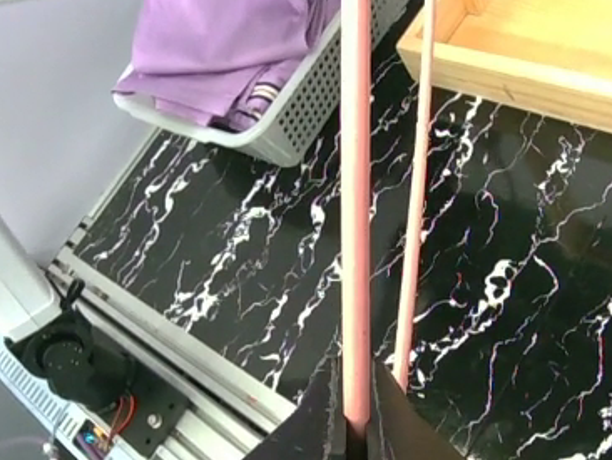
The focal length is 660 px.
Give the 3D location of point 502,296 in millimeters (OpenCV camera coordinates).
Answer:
(167, 57, 542)

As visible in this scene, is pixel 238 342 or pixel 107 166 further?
pixel 107 166

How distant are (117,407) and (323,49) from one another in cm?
42.0

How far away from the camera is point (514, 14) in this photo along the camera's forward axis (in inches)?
27.22

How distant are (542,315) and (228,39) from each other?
42.4 cm

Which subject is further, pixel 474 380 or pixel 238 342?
pixel 238 342

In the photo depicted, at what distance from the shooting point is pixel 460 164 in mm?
633

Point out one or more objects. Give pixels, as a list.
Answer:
- wire (355, 176)

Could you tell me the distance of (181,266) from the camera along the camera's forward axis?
2.482ft

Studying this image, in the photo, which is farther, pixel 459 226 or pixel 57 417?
pixel 57 417

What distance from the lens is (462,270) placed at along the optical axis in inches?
22.60

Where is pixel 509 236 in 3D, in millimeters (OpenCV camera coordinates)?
(180, 6, 567)

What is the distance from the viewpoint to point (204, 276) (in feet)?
2.396

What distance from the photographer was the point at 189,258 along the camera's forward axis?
0.757 metres

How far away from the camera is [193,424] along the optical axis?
0.635m

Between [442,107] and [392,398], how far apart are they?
0.608 metres

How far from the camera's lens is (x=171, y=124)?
2.340ft

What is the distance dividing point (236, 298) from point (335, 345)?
0.455ft
